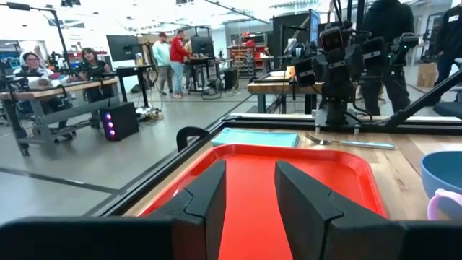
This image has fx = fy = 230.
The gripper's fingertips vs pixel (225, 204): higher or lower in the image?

higher

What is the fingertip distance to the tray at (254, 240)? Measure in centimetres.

roughly 25.0 cm

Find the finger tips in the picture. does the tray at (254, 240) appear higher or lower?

lower

